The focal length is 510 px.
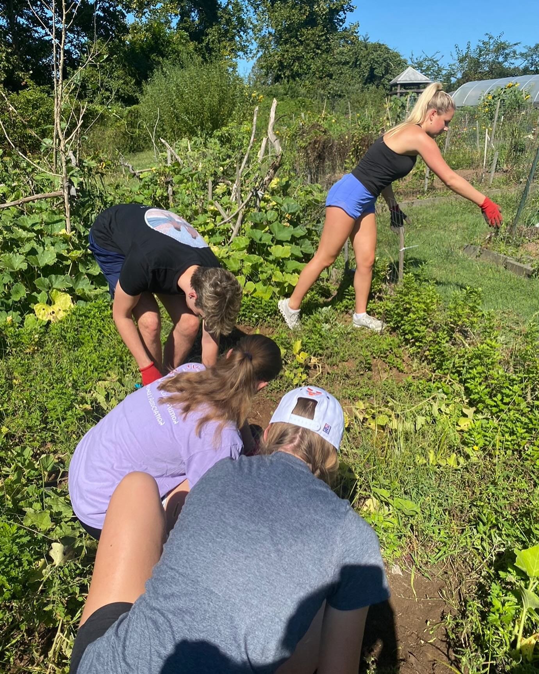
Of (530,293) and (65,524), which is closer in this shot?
(65,524)

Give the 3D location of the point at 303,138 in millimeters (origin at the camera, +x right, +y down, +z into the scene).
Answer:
(565, -3278, 8398)

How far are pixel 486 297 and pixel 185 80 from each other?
34.3ft

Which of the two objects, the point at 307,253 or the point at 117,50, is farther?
the point at 117,50

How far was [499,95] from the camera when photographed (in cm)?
1087

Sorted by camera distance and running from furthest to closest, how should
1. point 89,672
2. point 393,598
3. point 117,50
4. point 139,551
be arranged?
point 117,50 > point 393,598 > point 139,551 > point 89,672

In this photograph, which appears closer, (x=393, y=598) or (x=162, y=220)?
(x=393, y=598)

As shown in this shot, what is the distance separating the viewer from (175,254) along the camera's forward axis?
2.79 meters

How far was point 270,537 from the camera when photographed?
4.09 ft

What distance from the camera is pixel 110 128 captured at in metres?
14.4

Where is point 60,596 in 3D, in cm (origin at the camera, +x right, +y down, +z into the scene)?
(-83, 103, 203)

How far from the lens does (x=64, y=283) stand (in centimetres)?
447

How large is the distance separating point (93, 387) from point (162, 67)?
1602 cm

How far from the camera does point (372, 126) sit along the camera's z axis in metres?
10.4

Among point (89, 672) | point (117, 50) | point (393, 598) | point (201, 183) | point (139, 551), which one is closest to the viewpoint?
point (89, 672)

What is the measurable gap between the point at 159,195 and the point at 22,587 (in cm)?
457

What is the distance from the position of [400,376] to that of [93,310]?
2.49 metres

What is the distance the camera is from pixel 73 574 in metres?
2.14

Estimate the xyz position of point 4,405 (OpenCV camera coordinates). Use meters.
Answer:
(-1.67, 0.43, 3.21)

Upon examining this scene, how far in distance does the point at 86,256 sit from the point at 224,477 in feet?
12.5

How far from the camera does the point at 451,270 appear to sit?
527cm

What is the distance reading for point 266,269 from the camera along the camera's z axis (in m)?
4.44

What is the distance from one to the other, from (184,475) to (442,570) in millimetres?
1234
